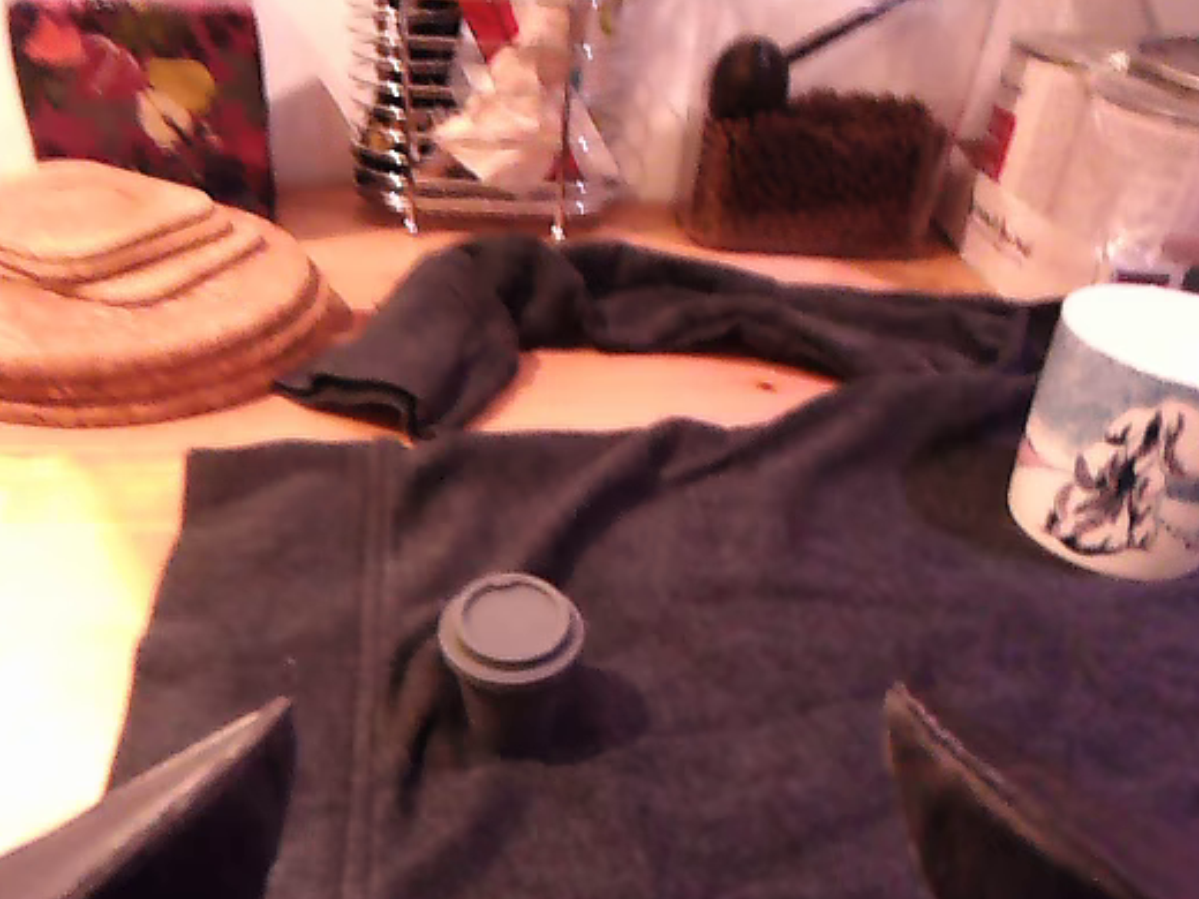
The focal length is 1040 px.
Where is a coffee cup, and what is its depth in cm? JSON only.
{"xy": [1144, 429], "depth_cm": 34.2}
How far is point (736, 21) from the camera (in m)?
0.623
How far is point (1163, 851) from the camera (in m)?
0.075
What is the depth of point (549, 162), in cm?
59.2
